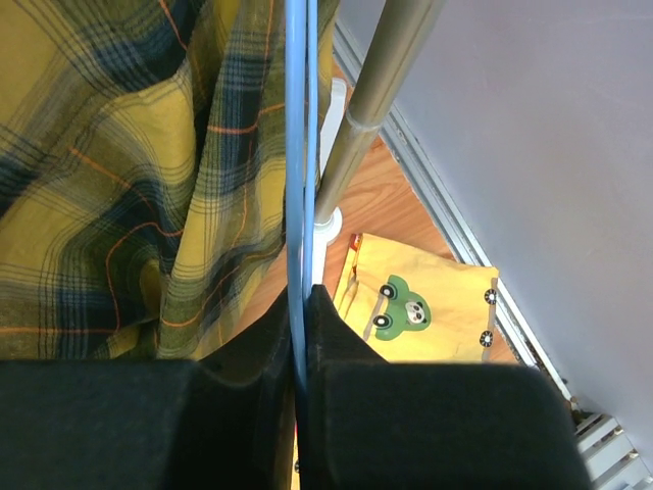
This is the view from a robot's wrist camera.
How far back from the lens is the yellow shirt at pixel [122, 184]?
~222 mm
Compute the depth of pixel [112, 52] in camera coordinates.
~160 mm
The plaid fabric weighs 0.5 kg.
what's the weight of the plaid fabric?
0.5 kg
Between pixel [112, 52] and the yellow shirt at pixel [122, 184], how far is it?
~82 mm
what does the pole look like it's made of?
It looks like metal.
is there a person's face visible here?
No, none visible.
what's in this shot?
A wrist-level view past dark gripper jaws of a yellow and navy plaid fabric hanging by a metal pole, with a yellow cloth with a cartoon car print on a wood-look floor beside a pale wall or panel.
